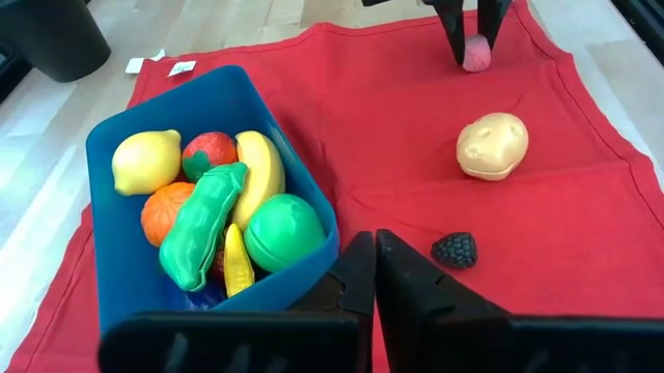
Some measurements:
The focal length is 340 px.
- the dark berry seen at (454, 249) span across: 2.7 cm
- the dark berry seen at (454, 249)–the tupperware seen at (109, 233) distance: 21.3 cm
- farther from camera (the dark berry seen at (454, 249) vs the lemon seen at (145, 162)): the lemon
